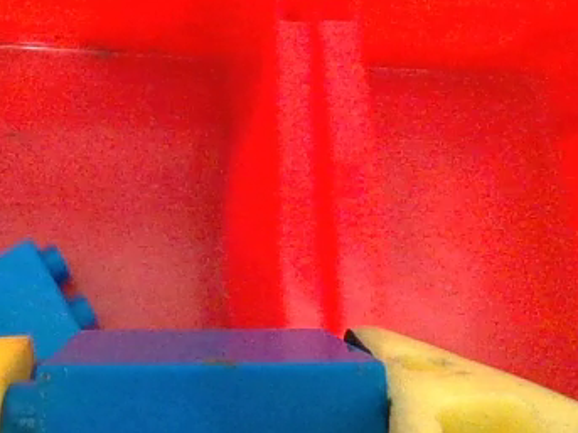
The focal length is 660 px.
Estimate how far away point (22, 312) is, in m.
0.170
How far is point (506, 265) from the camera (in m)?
0.221
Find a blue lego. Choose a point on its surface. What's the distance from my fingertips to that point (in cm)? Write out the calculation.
Where the fingertips would meet: pixel (202, 369), depth ≈ 9.4 cm
Blue lego: pixel (144, 427), depth ≈ 7.2 cm
Ahead = object depth - fingertip depth = 7.2 - 9.4 = -2.2 cm
Right of the fingertips ≈ -0.7 cm
Down from the fingertips ≈ -0.2 cm
Straight-line distance = √(ahead² + right² + down²) = √((-2.2)² + (-0.7)² + (-0.2)²) = 2.3 cm
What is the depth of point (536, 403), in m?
0.070
